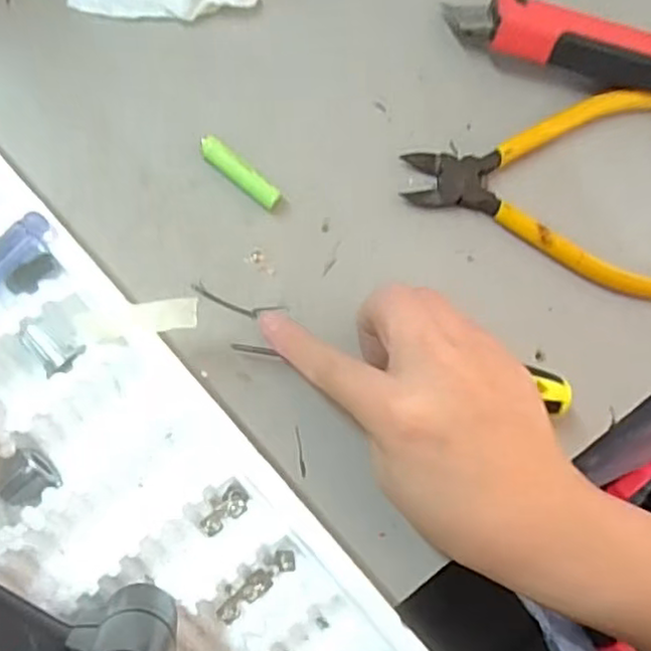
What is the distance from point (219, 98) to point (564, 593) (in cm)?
26.8

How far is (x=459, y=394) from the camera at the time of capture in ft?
0.853

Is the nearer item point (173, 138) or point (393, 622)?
point (393, 622)

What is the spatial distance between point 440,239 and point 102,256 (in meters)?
0.160

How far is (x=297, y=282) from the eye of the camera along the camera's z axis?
0.331m

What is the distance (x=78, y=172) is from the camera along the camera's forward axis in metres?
0.322

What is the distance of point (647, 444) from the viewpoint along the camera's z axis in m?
0.456

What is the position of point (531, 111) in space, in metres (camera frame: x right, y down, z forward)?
(0.103, -0.105, 0.365)

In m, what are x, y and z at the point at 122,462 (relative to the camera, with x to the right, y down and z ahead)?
(-0.088, 0.060, 0.290)

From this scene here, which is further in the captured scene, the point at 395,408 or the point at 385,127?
the point at 385,127

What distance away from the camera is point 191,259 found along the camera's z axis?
32.3 centimetres

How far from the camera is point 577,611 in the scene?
0.257 metres

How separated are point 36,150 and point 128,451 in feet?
0.467

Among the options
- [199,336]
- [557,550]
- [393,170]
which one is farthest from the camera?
[393,170]

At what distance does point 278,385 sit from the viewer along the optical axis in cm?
31.9

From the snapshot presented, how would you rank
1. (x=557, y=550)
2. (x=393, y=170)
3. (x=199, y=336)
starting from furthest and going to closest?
(x=393, y=170) > (x=199, y=336) > (x=557, y=550)

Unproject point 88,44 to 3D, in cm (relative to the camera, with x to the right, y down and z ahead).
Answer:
(-11.1, -12.7, 33.5)

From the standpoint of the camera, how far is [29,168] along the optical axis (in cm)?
31.6

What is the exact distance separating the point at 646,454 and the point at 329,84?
1.027ft

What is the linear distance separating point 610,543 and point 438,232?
164 millimetres

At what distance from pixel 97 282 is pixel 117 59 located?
122 millimetres

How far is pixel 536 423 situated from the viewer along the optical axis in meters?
0.271

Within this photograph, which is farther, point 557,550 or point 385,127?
point 385,127
